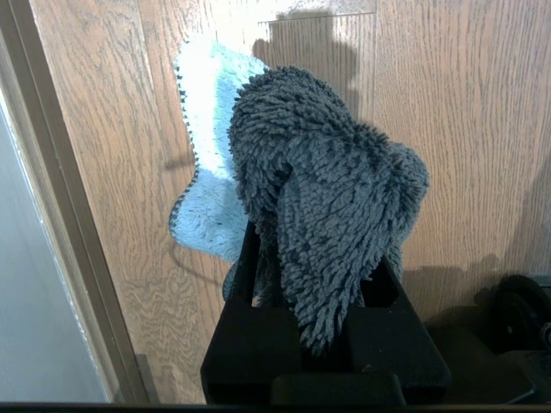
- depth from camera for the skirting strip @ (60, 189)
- about 479 mm
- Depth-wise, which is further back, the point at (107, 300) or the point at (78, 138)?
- the point at (107, 300)
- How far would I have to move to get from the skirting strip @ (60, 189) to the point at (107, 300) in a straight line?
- about 198 mm
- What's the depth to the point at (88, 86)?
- about 472 mm
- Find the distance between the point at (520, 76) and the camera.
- about 450 mm
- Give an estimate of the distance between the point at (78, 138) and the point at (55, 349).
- about 283 mm
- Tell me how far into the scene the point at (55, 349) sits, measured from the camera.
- about 488 mm
